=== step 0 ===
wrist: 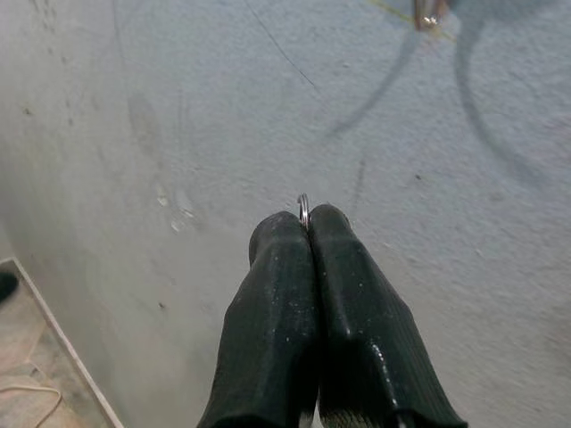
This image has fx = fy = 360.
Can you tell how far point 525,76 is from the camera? Roughly 4.9 in.
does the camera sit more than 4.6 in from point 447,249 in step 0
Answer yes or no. Yes.
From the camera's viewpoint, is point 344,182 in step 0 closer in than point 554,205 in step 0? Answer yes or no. No.
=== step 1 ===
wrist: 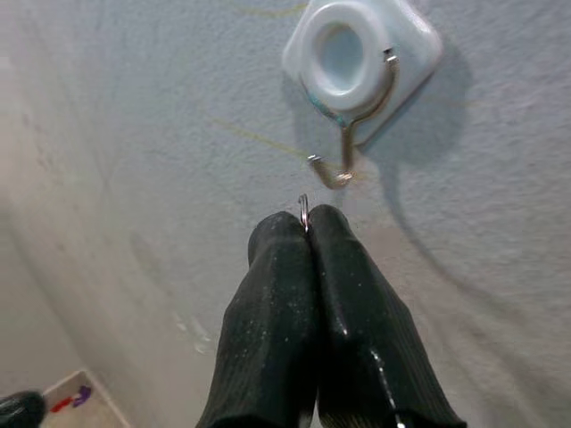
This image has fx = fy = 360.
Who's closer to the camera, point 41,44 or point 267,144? Point 267,144.
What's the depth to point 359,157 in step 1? Roughly 5.0 in.
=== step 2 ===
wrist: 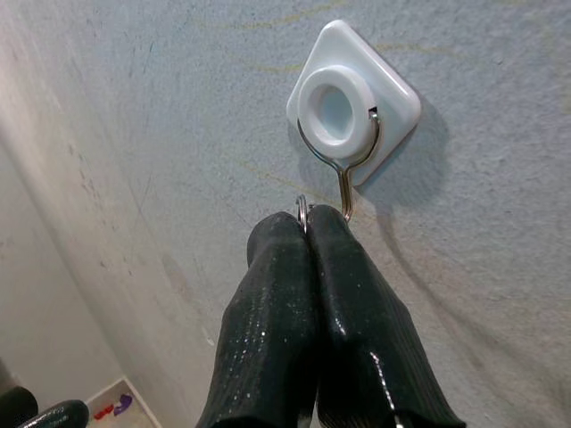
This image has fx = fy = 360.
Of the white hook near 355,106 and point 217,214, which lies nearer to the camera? The white hook near 355,106.
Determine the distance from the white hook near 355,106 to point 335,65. Roughly 0.6 in.
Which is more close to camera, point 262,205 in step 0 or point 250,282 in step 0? Point 250,282 in step 0.
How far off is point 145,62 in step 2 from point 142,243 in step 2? Roughly 9.4 in.
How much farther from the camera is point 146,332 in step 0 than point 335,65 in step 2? 15.6 in.
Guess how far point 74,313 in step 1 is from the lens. Roughly 32.9 in.
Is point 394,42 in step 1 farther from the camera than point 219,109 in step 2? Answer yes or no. No.
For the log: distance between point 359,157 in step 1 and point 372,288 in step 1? Roughly 2.8 in.
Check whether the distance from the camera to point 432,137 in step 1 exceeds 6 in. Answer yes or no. No.
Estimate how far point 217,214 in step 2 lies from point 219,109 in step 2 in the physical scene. Roughly 2.9 in.
